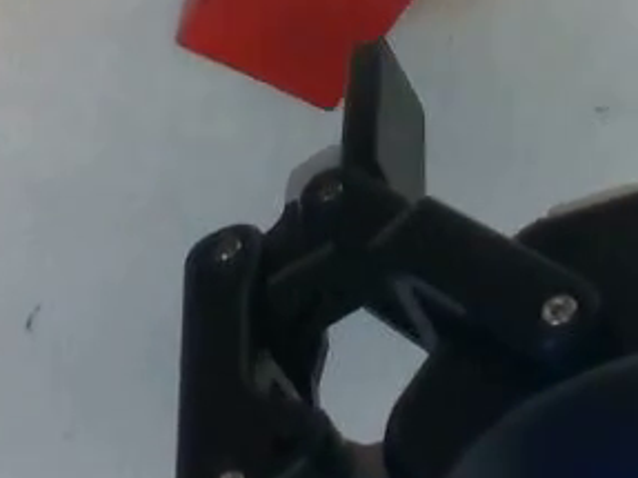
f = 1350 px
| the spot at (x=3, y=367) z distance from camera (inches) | 21.2 |
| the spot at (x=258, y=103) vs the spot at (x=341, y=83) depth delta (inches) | 2.8 |
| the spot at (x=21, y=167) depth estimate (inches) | 18.3 |
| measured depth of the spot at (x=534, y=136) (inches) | 17.4 |
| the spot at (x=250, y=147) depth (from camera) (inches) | 17.9 |
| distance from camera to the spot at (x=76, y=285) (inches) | 19.9 |
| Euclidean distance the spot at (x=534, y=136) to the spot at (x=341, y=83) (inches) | 3.9 |
